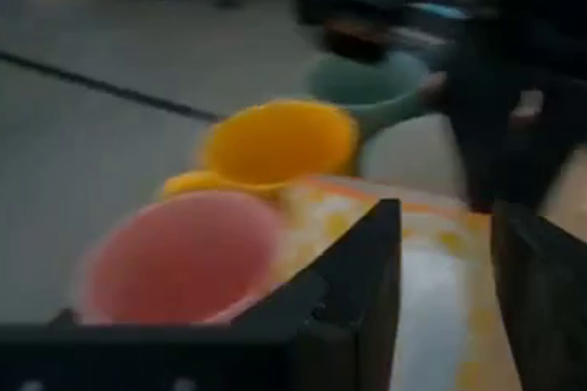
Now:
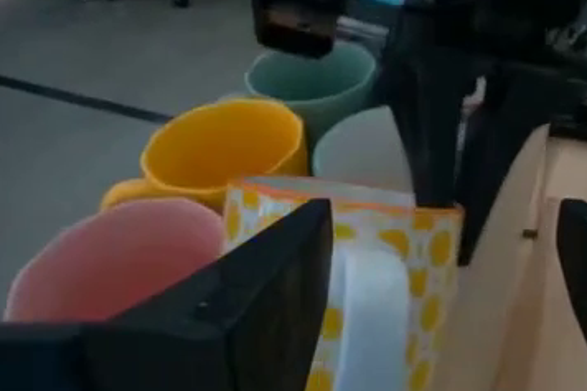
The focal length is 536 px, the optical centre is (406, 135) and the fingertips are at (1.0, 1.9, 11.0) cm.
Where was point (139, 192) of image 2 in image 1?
[198, 184]
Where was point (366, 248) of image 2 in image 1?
[425, 248]
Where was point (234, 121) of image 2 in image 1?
[291, 121]
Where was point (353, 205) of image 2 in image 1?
[412, 206]
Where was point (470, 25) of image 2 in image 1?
[527, 39]
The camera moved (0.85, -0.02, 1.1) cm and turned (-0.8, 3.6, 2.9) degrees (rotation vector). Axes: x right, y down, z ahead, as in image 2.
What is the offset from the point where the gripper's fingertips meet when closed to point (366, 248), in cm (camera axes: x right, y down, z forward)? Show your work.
Match in image 1: (425, 248)
Lens distortion: small
Without the rotation = (425, 248) rotated by (0.8, -3.6, -2.9) degrees = (397, 240)
Disparity in x = 397 - 366 = 31 px
Pixels from centre = 397 - 406 = -9 px
Depth = (focal length * move right - pixels from centre * move ahead) / disparity = (536 * 0.85 - (-9) * 1.1) / 31 = (455.6 - (-9.9)) / 31 = 465.5 / 31 = 15.0 cm
Right of the camera = (x - centre x) * depth / focal length = (366 - 406) * 15.0 / 536 = -1.1 cm
Down from the camera = (y - centre y) * depth / focal length = (248 - 135) * 15.0 / 536 = 3.2 cm
From the fingertips = (right, down, depth) - fingertips = (-1.1, 3.2, 15.0) - (1.0, 1.9, 11.0) = (-2.1, 1.3, 4.0) cm
Between the fingers? no
